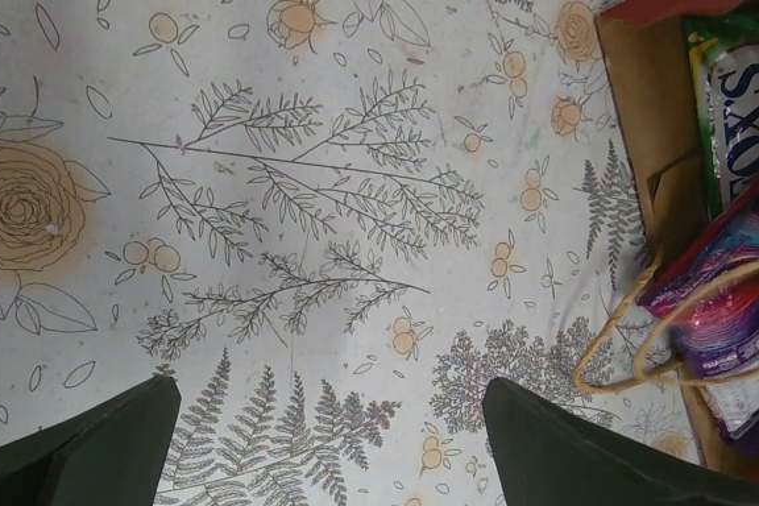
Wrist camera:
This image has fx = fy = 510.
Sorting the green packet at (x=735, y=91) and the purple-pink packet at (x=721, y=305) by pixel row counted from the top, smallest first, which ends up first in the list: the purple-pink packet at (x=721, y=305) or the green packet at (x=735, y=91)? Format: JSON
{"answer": "the green packet"}
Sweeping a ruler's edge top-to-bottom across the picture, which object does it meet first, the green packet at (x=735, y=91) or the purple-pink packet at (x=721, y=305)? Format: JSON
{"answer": "the green packet"}
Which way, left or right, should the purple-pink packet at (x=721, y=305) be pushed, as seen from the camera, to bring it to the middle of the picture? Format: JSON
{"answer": "left"}
